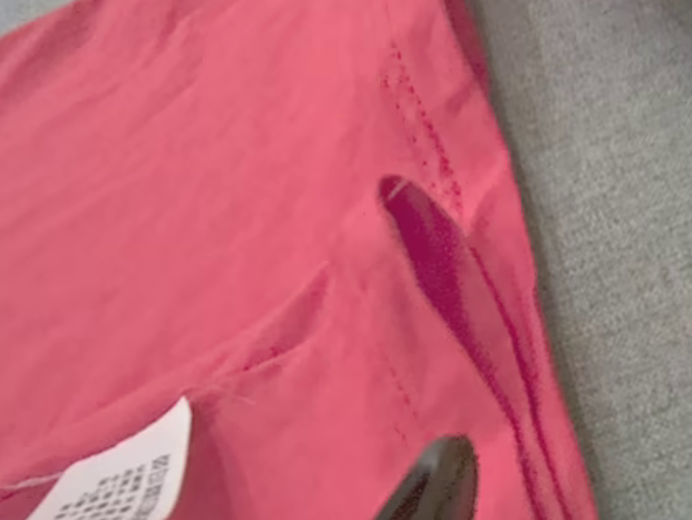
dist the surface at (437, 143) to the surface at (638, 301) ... 4.9 cm
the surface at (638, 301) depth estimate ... 12.4 cm
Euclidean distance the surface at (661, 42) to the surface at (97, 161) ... 13.8 cm
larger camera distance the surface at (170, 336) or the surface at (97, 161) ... The surface at (97, 161)
